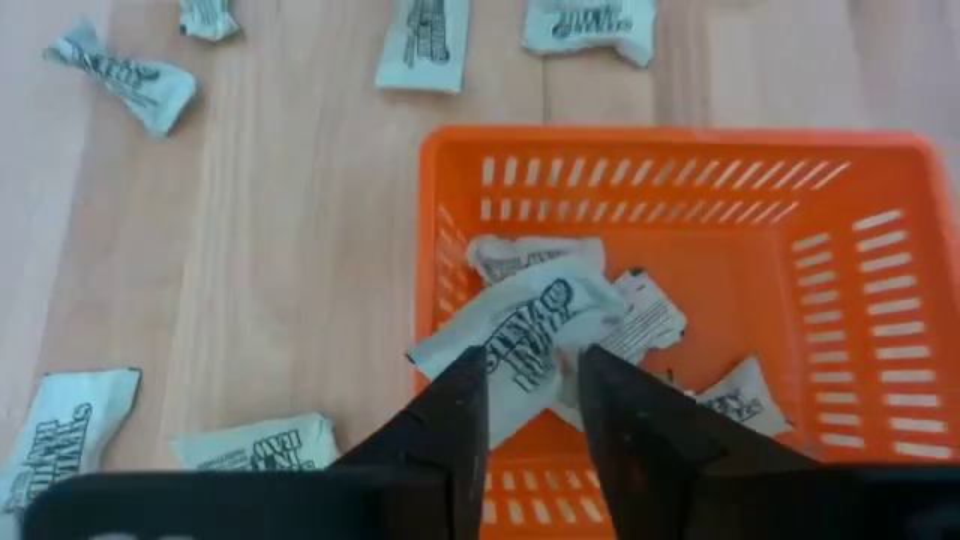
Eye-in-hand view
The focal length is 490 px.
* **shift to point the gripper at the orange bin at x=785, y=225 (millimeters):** 106 right, 10 up
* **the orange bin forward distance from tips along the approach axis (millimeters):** 86
